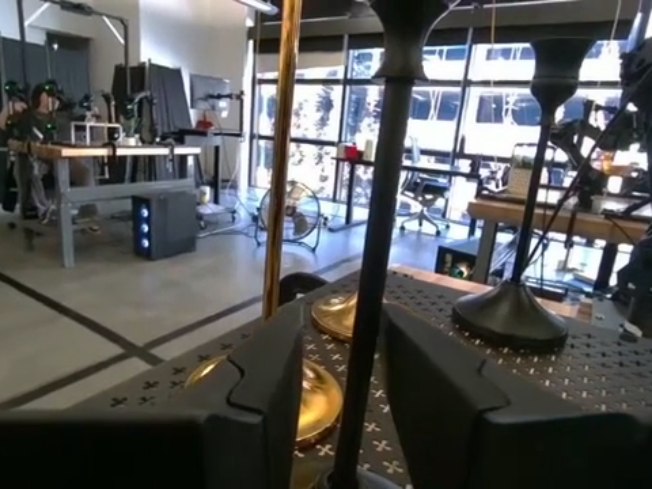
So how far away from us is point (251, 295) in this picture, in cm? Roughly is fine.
Maybe 292 cm.
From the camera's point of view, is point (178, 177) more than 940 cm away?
no
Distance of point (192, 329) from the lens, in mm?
2370 mm from the camera.
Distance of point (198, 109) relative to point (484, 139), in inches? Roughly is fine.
Estimated: 115 in.
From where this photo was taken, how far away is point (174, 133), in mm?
The camera is 3850 mm from point (174, 133).
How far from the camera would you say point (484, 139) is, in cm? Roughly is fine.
That's 448 cm.
